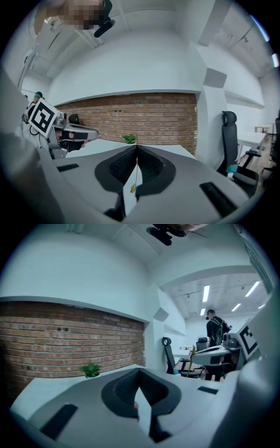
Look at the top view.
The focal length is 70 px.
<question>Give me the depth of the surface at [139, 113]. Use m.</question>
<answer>Approx. 0.854m</answer>
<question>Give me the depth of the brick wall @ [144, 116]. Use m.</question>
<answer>Approx. 0.841m</answer>
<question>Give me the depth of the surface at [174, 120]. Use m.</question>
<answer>Approx. 0.769m</answer>
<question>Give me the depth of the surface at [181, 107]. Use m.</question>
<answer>Approx. 0.771m</answer>
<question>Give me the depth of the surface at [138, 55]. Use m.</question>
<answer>Approx. 0.793m</answer>
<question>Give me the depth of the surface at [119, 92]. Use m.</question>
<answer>Approx. 0.806m</answer>
